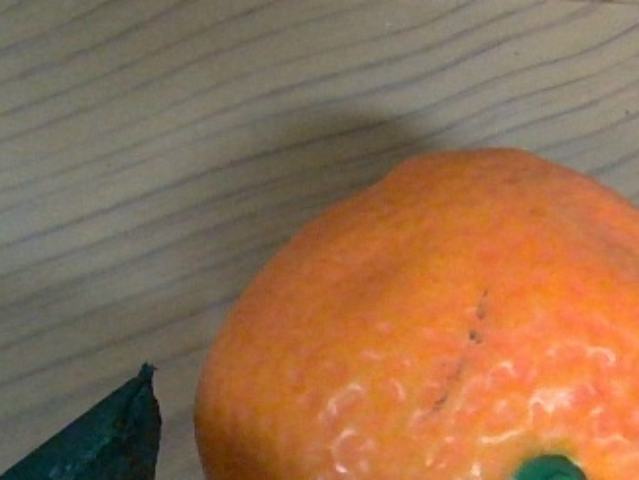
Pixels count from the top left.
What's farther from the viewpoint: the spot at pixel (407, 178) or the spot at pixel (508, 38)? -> spot at pixel (508, 38)
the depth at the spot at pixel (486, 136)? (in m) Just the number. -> 0.147
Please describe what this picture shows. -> The picture shows a shiny, dimpled orange fruit or replica of one with a green spot near its lower edge, resting on a wood-grained surface beside a dark green, pointed object.
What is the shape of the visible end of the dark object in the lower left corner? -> Tapered to a point
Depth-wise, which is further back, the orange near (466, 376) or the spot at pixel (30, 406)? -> spot at pixel (30, 406)
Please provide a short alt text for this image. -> A close-up of a glossy orange citrus-like object on a wood-grained surface.
